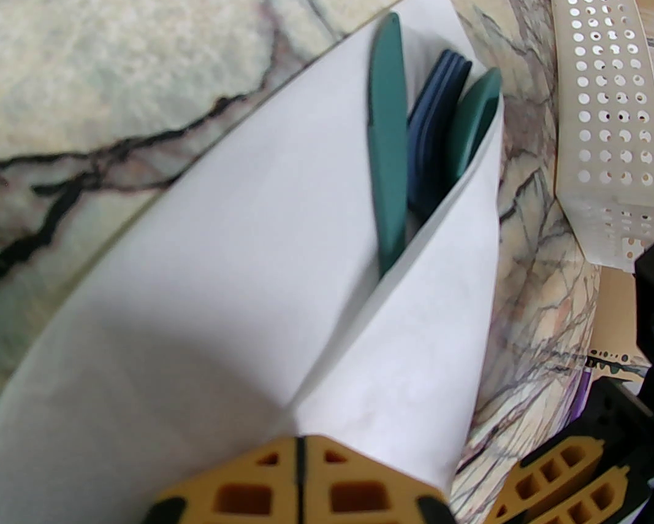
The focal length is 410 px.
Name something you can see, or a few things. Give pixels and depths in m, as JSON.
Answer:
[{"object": "napkin", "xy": [190, 315], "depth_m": 0.072}]

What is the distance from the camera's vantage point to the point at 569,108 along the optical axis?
228 millimetres

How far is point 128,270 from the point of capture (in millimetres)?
62

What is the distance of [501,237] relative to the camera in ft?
0.557

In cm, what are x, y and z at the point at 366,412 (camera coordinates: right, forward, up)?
(1.1, 10.6, -4.1)

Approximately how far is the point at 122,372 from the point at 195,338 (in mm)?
16

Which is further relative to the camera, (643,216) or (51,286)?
(643,216)

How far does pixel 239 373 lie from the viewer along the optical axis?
0.266 feet

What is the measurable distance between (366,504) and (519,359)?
185mm

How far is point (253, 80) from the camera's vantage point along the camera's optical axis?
0.245 ft

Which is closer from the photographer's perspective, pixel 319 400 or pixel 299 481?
pixel 299 481

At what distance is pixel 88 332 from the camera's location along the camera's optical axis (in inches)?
2.30

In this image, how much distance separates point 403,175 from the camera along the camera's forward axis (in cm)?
10.4

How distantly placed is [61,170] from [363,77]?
0.244 ft

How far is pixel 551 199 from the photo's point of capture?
232 millimetres

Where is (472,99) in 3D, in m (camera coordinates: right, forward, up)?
(0.045, 0.112, 0.049)

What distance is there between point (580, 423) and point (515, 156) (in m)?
0.127
